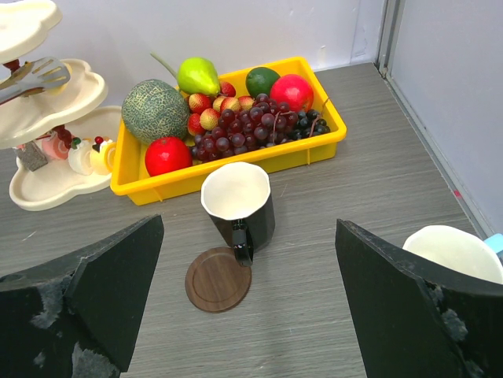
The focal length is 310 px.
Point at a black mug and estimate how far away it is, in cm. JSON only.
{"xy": [236, 198], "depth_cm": 37.1}
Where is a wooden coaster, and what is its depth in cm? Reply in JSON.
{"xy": [217, 283], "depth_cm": 40.2}
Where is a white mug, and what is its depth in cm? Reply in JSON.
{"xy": [446, 246], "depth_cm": 29.2}
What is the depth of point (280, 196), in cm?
48.2
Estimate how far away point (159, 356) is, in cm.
36.3
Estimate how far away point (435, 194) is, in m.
0.441
